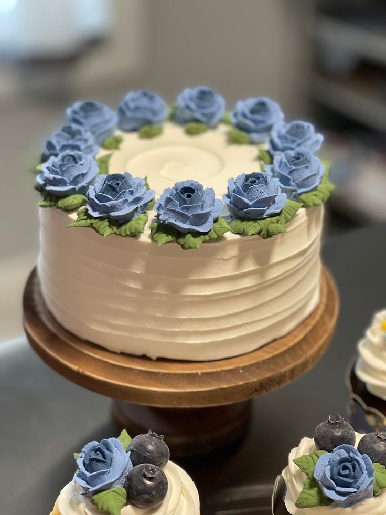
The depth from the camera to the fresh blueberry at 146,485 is 501mm.
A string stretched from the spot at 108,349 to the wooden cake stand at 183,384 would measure 55mm.
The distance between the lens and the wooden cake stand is 569mm.
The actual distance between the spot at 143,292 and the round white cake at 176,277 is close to 21mm.
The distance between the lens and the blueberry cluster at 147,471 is 503mm.
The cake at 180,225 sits 545mm from the camera.
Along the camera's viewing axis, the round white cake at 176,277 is 564mm out.
